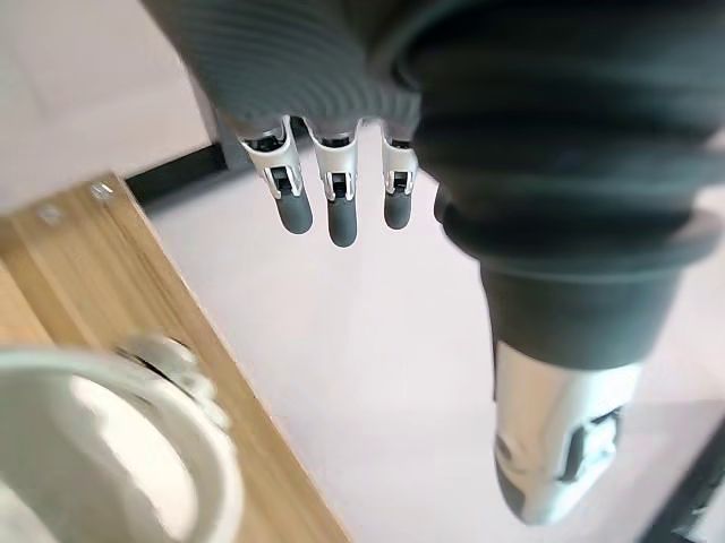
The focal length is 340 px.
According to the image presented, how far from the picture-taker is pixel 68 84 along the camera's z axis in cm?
21.8

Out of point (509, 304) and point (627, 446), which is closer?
point (509, 304)

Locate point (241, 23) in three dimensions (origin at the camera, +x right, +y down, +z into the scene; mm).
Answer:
(-22, -44, 58)

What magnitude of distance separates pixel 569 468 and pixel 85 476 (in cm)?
15.5

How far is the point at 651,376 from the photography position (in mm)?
388

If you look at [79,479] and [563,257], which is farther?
[79,479]

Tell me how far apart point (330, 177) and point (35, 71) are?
8.88 inches

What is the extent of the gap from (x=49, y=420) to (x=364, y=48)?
0.503 feet

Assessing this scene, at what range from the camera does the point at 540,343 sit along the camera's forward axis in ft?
0.21

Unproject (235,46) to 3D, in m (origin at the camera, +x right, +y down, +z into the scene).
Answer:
(-0.025, -0.042, 0.061)

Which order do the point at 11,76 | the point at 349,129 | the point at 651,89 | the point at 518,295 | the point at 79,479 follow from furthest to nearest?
1. the point at 11,76
2. the point at 79,479
3. the point at 349,129
4. the point at 518,295
5. the point at 651,89

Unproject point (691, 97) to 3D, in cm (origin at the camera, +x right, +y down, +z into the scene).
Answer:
(3.9, -2.2, 4.1)

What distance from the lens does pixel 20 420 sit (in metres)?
0.12

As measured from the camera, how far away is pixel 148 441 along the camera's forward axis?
0.13 m

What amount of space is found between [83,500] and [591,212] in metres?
0.18

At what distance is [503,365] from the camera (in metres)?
0.07

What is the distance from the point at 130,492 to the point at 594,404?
0.15 metres

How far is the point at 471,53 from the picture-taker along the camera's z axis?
4.5 centimetres

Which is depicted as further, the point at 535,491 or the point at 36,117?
the point at 36,117

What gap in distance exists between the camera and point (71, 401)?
12.0 cm

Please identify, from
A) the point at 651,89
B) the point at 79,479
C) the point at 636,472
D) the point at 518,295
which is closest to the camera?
the point at 651,89

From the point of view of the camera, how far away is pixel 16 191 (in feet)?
0.63
